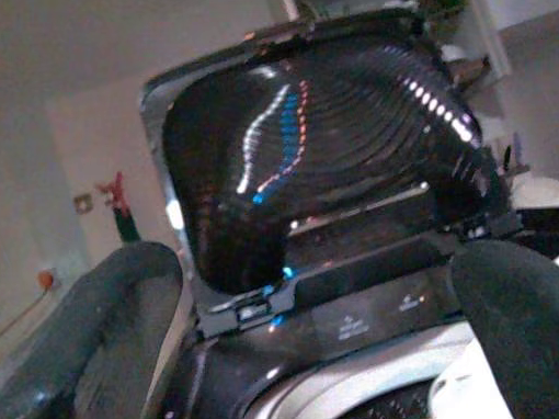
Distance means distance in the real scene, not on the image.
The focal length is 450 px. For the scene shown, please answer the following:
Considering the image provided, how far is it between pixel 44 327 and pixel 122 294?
0.040 ft

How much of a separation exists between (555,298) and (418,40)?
2.386ft

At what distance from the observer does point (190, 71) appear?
2.270 feet

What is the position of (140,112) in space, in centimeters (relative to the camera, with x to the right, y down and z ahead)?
(-21.3, -14.9, 68.5)

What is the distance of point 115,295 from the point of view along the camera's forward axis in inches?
2.80

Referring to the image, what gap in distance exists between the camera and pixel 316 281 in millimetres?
628

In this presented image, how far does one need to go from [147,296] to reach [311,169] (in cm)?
55.2

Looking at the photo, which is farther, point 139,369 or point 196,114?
point 196,114

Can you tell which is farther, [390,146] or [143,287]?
[390,146]

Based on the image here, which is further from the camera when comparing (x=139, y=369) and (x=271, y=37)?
(x=271, y=37)

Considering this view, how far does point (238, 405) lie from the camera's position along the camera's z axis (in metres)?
0.515

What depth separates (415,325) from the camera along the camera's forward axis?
628 millimetres

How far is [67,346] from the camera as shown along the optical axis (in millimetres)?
60

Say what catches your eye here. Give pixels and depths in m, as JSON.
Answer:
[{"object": "raised dark lid", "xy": [311, 160], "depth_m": 0.629}]

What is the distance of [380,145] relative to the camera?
0.633 metres

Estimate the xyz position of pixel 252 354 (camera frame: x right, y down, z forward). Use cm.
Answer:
(-3.6, 19.5, 59.1)

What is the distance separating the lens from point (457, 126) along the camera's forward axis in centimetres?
63.3

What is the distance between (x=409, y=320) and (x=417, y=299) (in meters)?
0.032
